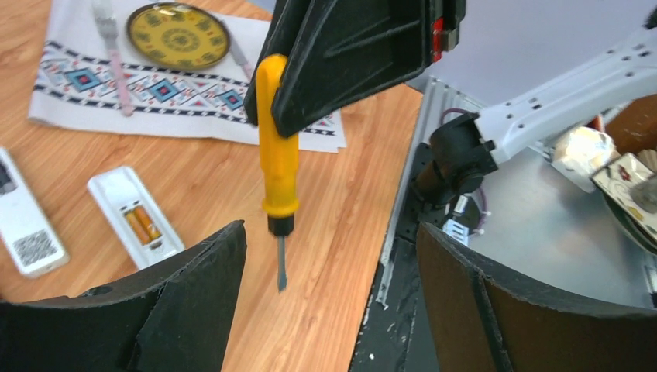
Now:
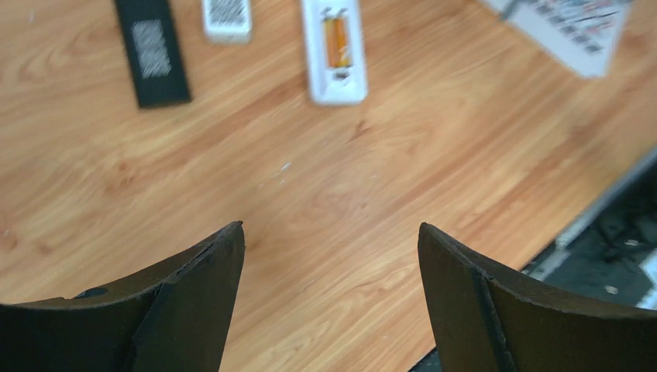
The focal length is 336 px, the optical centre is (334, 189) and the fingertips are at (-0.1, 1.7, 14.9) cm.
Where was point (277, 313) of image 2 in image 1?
out of view
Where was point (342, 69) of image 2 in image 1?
[156, 240]
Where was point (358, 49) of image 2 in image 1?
[161, 221]
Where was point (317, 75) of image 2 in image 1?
[137, 254]
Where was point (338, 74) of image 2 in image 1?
[153, 246]
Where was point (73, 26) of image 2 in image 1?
out of view
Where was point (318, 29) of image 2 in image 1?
[123, 221]
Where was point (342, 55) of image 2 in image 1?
[151, 230]
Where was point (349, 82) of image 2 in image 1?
[165, 246]
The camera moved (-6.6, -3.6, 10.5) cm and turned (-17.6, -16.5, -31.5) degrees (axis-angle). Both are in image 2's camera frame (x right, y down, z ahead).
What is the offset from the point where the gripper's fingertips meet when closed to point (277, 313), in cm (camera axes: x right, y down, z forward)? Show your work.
Match in image 1: out of view, so can't triangulate
Depth ≈ 27.6 cm
Right of the camera = (x − centre x) × depth ÷ focal length = (277 − 334) × 27.6 ÷ 336 = -4.7 cm
Down from the camera = (y − centre y) × depth ÷ focal length = (313 − 189) × 27.6 ÷ 336 = 10.2 cm
From the fingertips = (right, down, depth) − fingertips = (-4.7, 10.2, 27.6) − (-0.1, 1.7, 14.9) = (-4.6, 8.5, 12.7) cm
Between the fingers? no
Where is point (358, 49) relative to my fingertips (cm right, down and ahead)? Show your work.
Match in image 1: (161, 221)
Lens distortion: small
Without the rotation = (161, 221) rotated by (17.6, 16.5, 31.5) degrees = (296, 56)
Disparity in x = 296 − 358 = -62 px
Pixels from centre = 296 − 334 = -38 px
Depth = (focal length × move right − pixels from centre × move ahead) ÷ disparity = (336 × (-6.6) − (-38) × 10.5) ÷ (-62) = (-2217.6 − (-399)) ÷ (-62) = -1818.6 ÷ (-62) = 29.3 cm
Right of the camera = (x − centre x) × depth ÷ focal length = (358 − 334) × 29.3 ÷ 336 = 2.1 cm
Down from the camera = (y − centre y) × depth ÷ focal length = (49 − 189) × 29.3 ÷ 336 = -12.2 cm
From the fingertips = (right, down, depth) − fingertips = (2.1, -12.2, 29.3) − (-0.1, 1.7, 14.9) = (2.2, -13.9, 14.4) cm
Between the fingers? no
